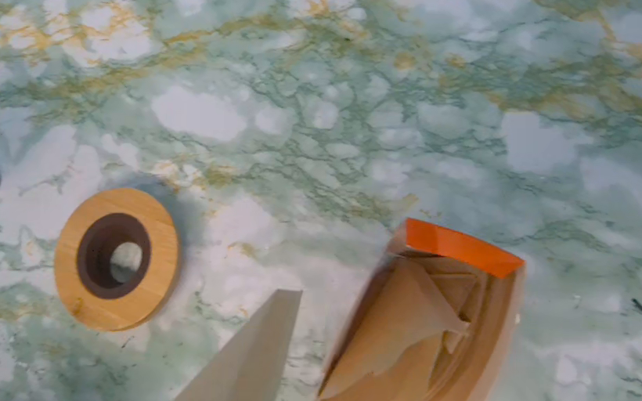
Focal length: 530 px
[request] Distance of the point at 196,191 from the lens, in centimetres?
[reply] Around 40.0 centimetres
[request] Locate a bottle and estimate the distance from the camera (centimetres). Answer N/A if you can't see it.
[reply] N/A
